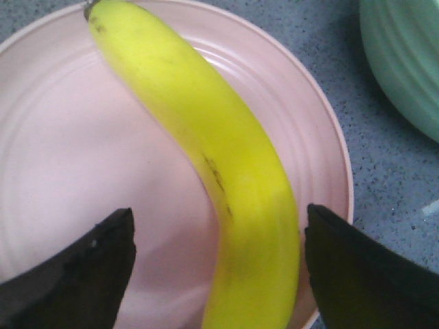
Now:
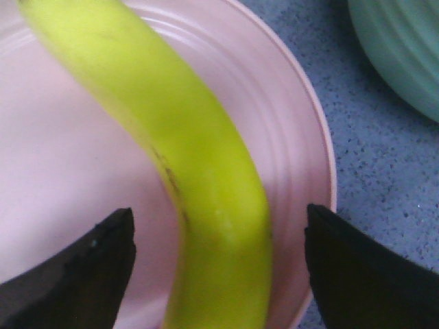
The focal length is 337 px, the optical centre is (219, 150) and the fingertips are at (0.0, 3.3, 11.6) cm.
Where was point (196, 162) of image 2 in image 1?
[240, 165]
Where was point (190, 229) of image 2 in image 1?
[233, 223]
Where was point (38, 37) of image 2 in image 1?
[106, 59]
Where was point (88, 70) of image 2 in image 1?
[151, 88]
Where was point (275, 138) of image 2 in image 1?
[299, 152]
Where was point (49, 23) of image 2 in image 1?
[120, 48]
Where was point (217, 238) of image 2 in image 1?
[256, 232]
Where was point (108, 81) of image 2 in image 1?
[168, 97]
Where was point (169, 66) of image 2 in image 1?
[216, 87]
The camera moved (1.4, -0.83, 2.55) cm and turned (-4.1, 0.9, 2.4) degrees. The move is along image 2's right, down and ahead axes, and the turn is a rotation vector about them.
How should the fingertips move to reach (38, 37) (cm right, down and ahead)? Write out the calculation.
Match in image 1: (106, 59)
Lens distortion: small
With the camera's turn undone = (106, 59) rotated by (4.1, -0.9, -2.4) degrees = (93, 37)
Shift in x = 93 - 38 = 55 px
Pixels from centre = 93 - 219 = -126 px
Depth = (focal length * move right - pixels from centre * move ahead) / shift = (337 * 1.4 - (-126) * 2.55) / 55 = (471.8 - (-321.3)) / 55 = 793.1 / 55 = 14.4 cm
Right of the camera = (x - centre x) * depth / focal length = (38 - 219) * 14.4 / 337 = -7.7 cm
Down from the camera = (y - centre y) * depth / focal length = (37 - 150) * 14.4 / 337 = -4.8 cm
From the fingertips = (right, down, depth) - fingertips = (-7.7, -4.8, 14.4) - (0.0, 3.3, 11.6) = (-7.7, -8.1, 2.8) cm
Would closing now pinch that exact spot? no
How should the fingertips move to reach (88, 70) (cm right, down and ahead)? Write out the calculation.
Match in image 1: (151, 88)
Lens distortion: small
With the camera's turn undone = (151, 88) rotated by (4.1, -0.9, -2.4) degrees = (141, 66)
Shift in x = 141 - 88 = 53 px
Pixels from centre = 141 - 219 = -78 px
Depth = (focal length * move right - pixels from centre * move ahead) / shift = (337 * 1.4 - (-78) * 2.55) / 53 = (471.8 - (-198.9)) / 53 = 670.7 / 53 = 12.7 cm
Right of the camera = (x - centre x) * depth / focal length = (88 - 219) * 12.7 / 337 = -4.9 cm
Down from the camera = (y - centre y) * depth / focal length = (70 - 150) * 12.7 / 337 = -3.0 cm
From the fingertips = (right, down, depth) - fingertips = (-4.9, -3.0, 12.7) - (0.0, 3.3, 11.6) = (-4.9, -6.3, 1.1) cm
Would closing now pinch that exact spot? no
